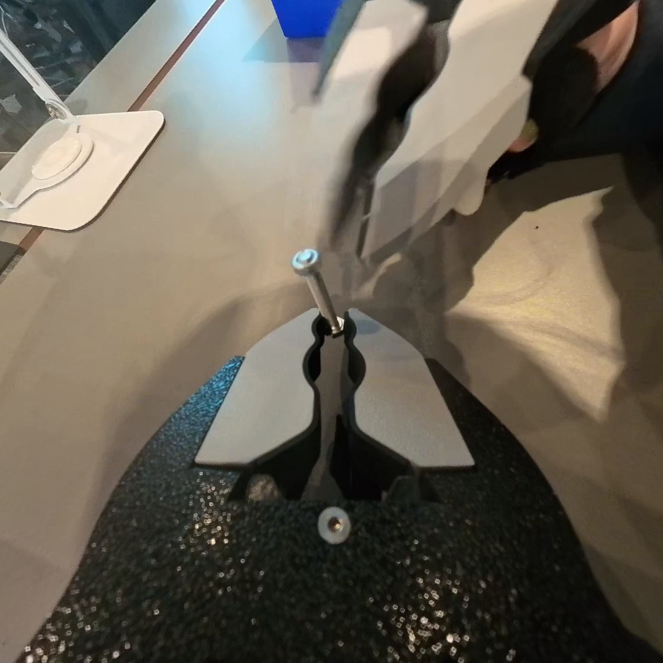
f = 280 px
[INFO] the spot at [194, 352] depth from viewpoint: 7.1 inches.
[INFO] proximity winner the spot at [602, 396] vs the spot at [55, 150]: The spot at [602, 396].
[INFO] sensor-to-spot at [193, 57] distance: 13.9 inches.
